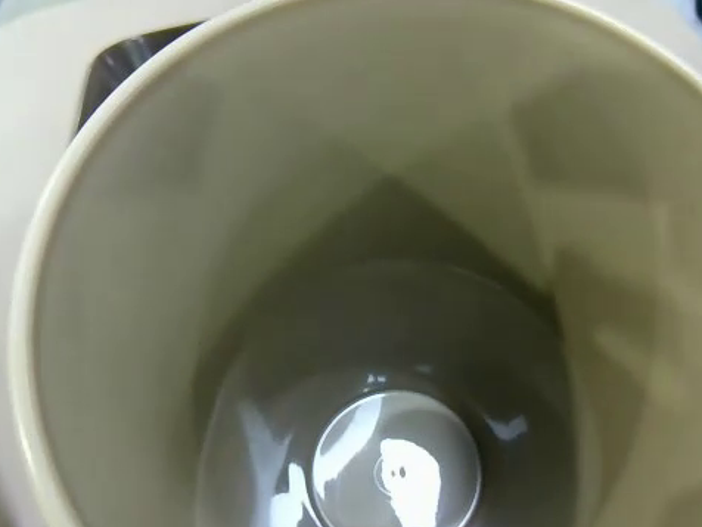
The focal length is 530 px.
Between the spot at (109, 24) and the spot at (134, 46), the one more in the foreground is the spot at (134, 46).
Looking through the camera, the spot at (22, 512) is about 17.4 centimeters away.
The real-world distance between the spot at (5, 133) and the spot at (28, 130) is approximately 1.9 centimeters.
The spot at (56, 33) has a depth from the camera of 33.6 centimeters.
